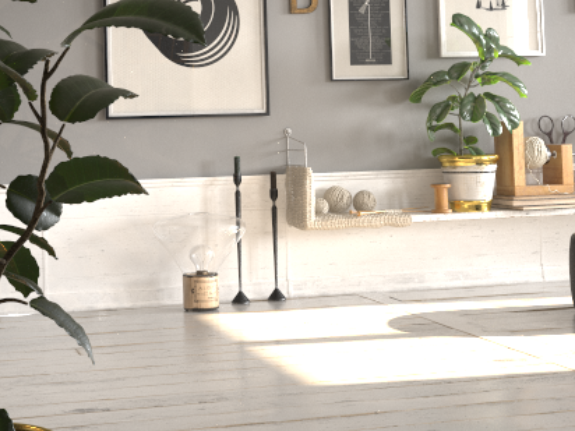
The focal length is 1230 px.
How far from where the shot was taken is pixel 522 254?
652 cm

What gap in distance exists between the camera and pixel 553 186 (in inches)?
246

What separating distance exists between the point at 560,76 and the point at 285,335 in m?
2.41

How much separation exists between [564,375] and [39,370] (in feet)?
5.82

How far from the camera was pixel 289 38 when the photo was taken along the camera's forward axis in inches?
239

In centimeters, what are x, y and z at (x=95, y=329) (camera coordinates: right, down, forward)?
(-81, 47, 524)

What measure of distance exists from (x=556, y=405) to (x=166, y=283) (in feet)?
8.56

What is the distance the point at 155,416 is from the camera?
368 cm

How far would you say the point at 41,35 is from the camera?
5.71m

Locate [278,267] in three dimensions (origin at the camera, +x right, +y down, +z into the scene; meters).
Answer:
(-0.05, 0.25, 6.12)

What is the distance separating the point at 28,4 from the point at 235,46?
102 centimetres

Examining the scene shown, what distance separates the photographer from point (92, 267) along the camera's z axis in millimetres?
5850

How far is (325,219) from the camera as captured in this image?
5856 millimetres

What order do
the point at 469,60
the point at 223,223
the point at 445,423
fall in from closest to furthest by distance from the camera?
the point at 445,423 < the point at 223,223 < the point at 469,60

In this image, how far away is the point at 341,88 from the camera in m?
6.17

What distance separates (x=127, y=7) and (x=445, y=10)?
4.51m

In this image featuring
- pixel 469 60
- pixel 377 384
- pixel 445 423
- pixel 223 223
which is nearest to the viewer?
pixel 445 423

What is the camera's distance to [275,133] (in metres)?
6.08

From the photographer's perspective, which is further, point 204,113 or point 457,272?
point 457,272

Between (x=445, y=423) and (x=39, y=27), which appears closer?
(x=445, y=423)

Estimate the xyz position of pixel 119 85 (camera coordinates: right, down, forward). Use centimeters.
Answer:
(-80, -61, 581)

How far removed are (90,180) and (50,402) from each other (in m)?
1.97

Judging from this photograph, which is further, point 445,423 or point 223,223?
point 223,223
